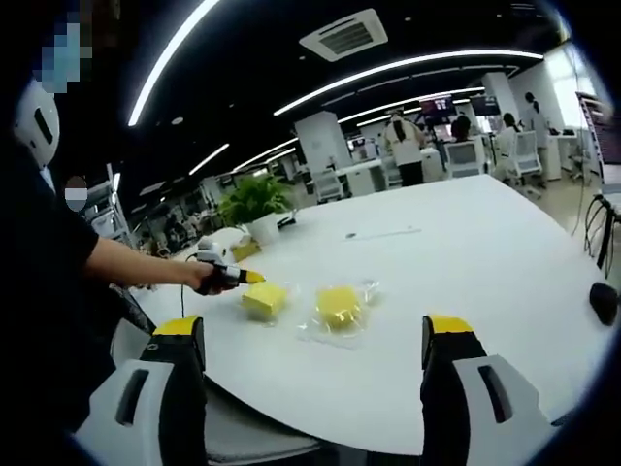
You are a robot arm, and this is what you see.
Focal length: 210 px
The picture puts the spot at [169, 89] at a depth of 188 centimeters.
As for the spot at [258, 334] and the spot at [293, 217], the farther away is the spot at [293, 217].
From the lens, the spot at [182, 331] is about 8 centimeters away.
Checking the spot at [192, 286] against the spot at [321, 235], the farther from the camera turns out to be the spot at [321, 235].
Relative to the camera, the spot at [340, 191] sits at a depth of 349 centimeters.
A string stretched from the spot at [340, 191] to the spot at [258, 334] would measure 328 centimeters.
